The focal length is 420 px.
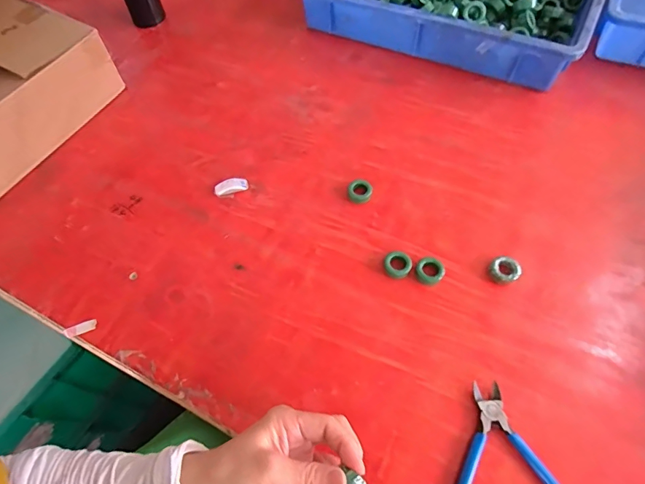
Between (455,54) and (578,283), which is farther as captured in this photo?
(455,54)

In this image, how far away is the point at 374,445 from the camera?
0.416 metres

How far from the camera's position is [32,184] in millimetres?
583

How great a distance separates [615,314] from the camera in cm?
47.7

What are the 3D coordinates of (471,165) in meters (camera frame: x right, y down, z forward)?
(0.199, -0.103, 0.583)

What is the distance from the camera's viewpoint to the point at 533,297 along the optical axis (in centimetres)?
48.5

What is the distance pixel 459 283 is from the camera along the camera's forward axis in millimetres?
497

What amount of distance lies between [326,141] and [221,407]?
0.376 m

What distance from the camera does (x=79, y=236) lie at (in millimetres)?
538

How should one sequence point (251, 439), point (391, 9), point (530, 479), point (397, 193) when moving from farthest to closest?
1. point (391, 9)
2. point (397, 193)
3. point (530, 479)
4. point (251, 439)

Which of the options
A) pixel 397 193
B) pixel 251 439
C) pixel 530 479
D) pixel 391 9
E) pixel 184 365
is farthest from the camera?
pixel 391 9

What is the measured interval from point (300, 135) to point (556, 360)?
417 mm

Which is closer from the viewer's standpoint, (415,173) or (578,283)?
(578,283)

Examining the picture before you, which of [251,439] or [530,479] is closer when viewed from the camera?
[251,439]

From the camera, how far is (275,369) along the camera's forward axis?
45.0cm

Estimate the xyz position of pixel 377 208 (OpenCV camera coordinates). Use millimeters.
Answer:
(70, -42, 548)

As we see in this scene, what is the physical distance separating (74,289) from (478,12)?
0.668 metres

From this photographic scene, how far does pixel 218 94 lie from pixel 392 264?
403 millimetres

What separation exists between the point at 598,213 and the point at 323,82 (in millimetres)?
424

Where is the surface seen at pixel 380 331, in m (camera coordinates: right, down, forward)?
(0.063, 0.098, 0.472)

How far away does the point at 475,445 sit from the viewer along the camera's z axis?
1.347 feet

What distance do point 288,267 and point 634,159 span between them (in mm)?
473

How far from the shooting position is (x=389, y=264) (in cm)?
49.9
